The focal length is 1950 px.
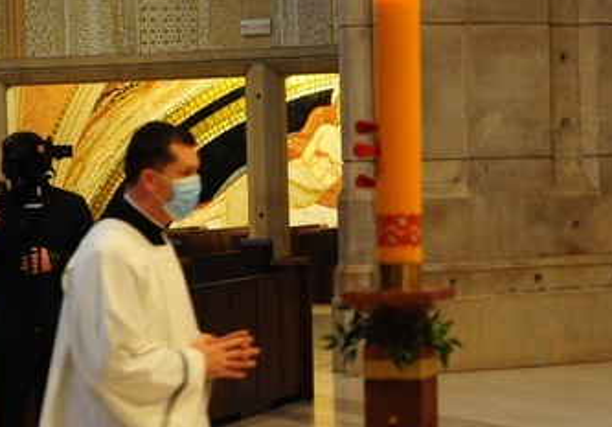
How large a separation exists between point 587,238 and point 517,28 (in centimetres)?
161

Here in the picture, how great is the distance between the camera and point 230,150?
2279cm

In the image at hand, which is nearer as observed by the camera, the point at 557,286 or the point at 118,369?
the point at 118,369

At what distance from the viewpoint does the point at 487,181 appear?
14024mm

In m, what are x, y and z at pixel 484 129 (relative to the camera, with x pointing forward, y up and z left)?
(14.03, 0.59, -1.26)

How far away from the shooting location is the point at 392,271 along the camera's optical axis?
4.13 m

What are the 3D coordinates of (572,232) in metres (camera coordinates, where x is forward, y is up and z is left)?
(14.32, -0.14, -1.93)

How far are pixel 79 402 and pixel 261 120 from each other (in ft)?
47.9

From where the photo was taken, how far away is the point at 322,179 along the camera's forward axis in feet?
74.6

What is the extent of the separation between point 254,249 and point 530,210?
7.42 ft

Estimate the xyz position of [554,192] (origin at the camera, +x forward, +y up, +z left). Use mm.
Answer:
(14284, 149, -1787)

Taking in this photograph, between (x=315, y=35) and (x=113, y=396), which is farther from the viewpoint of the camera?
(x=315, y=35)

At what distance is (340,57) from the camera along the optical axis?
13977 mm

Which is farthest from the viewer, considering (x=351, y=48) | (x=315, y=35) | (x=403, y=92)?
(x=315, y=35)

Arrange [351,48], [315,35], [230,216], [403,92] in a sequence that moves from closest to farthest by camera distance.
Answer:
[403,92]
[351,48]
[315,35]
[230,216]

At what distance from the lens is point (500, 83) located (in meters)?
14.1

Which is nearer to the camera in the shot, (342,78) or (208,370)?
(208,370)

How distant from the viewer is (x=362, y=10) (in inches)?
549

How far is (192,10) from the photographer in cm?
1921

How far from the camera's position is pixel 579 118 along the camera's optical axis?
14.4 meters

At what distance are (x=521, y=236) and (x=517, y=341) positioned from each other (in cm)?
75

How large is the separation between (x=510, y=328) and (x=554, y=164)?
1.26 m

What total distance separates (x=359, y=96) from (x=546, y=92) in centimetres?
142
